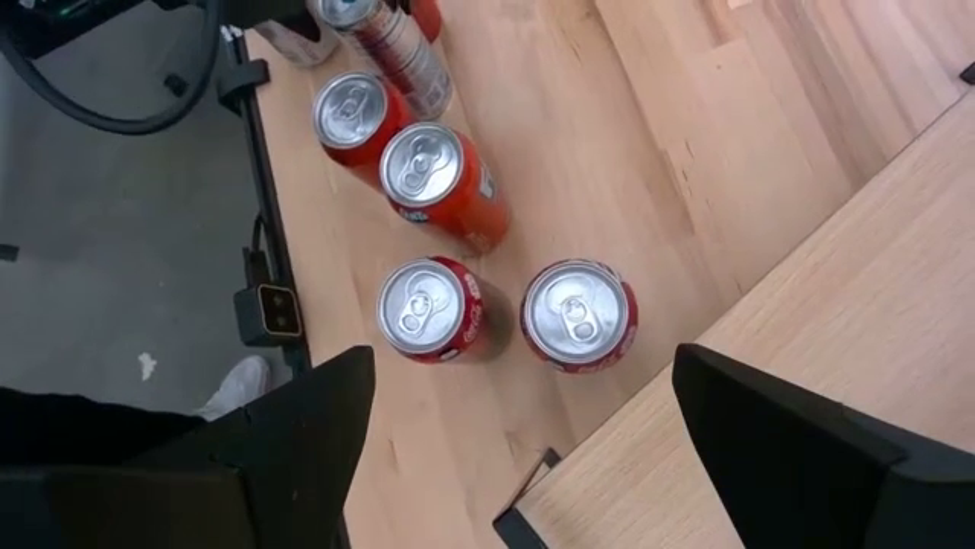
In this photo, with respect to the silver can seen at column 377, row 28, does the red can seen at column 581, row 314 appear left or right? Right
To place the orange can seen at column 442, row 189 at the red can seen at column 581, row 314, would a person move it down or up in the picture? Down
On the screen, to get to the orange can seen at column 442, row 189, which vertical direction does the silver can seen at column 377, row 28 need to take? Down
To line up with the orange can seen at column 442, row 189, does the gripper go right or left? Left
